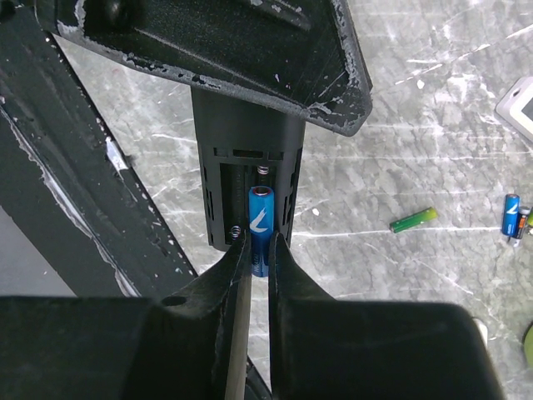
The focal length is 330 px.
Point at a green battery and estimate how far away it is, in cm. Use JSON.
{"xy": [428, 214], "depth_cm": 31.5}
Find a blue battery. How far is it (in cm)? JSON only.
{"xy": [261, 195], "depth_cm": 12.9}
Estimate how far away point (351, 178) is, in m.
0.303
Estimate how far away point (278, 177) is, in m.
0.127
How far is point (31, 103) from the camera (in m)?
0.258
